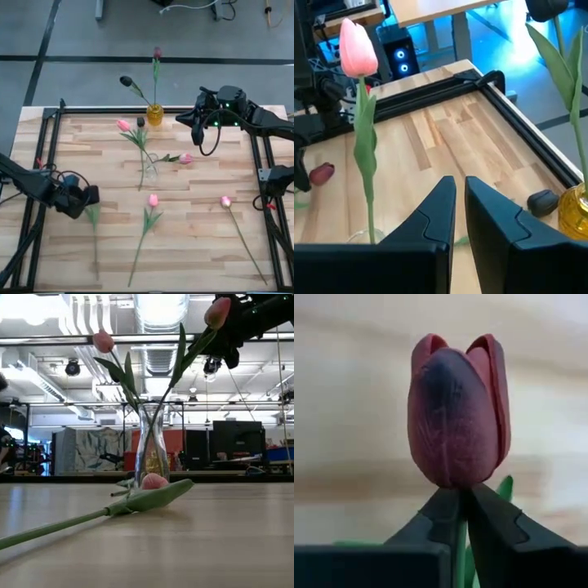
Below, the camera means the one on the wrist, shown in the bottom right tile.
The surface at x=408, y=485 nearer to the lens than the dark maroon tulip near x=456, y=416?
no
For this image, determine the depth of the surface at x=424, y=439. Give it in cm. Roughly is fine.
8 cm
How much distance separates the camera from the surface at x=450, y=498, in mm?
84 mm
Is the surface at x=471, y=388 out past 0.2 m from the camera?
no
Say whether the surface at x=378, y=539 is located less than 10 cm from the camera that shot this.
no
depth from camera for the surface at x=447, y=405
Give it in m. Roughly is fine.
0.08 m
